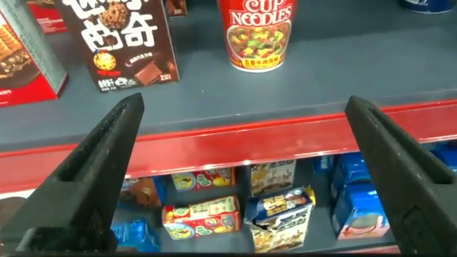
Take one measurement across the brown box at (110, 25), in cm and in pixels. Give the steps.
Physical size ≈ 7.7 cm
Edges: (72, 34), (164, 13)
Size in the image = √((164 − 72)² + (34 − 13)²) = 94 px
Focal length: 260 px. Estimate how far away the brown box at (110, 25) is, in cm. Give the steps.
Distance = focal length × physical size ÷ size in the image = 260 × 7.7 ÷ 94 = 21.3 cm
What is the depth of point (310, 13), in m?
0.350
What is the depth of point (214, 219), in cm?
47.1
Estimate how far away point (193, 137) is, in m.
0.212
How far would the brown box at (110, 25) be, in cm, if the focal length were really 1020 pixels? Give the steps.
Distance = focal length × physical size ÷ size in the image = 1020 × 7.7 ÷ 94 = 83.6 cm
